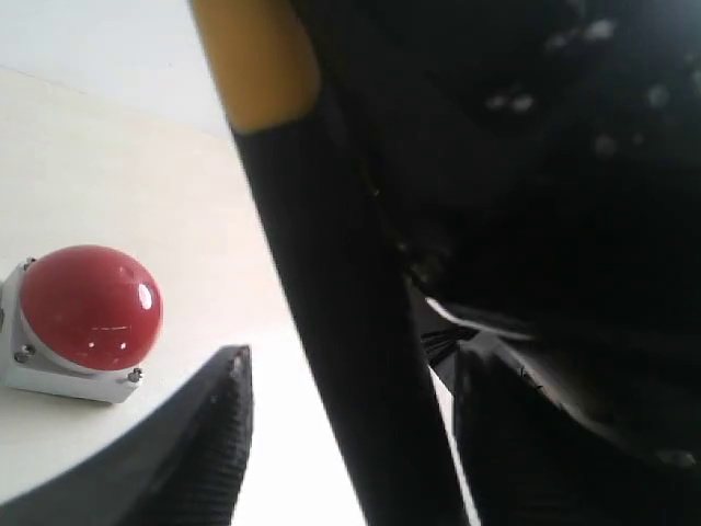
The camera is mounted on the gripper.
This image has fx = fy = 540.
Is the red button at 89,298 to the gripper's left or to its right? left
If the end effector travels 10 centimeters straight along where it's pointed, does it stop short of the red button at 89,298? yep
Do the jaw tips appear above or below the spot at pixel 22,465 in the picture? above
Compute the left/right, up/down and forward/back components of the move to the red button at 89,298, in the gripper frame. 15.7 centimeters left; 7.7 centimeters down; 19.2 centimeters forward
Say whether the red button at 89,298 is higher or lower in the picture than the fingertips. higher
